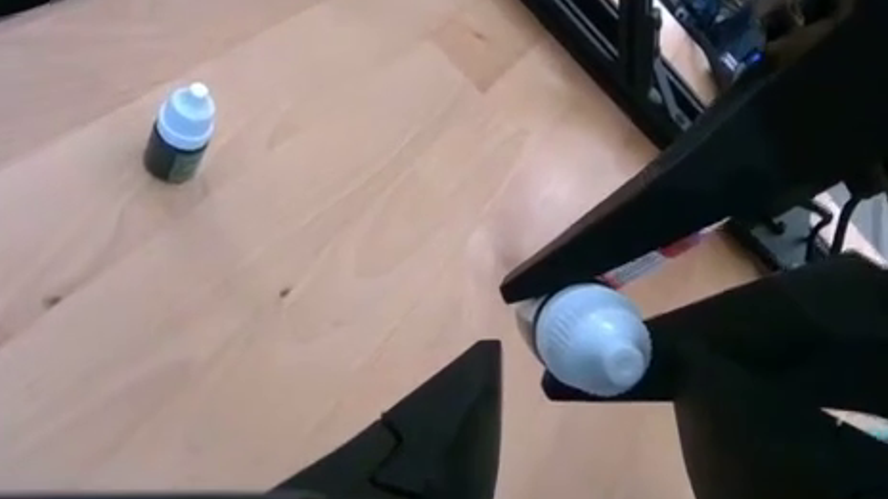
Cropping away the upper part of the picture bit by bit, which of the small bottle seen at (184, 123) or the white cap seen at (592, 337) is the last to remain?
Answer: the white cap
Measured horizontally, which side edge of the photo is a shorter distance from the small bottle seen at (184, 123): right or left?
Answer: left
Suppose the image is a map with north at the bottom. Is the small bottle seen at (184, 123) north of the white cap seen at (592, 337)?
Answer: no
In the camera's image, would moving the white cap seen at (592, 337) straight to the left head it toward the small bottle seen at (184, 123)?
Answer: yes
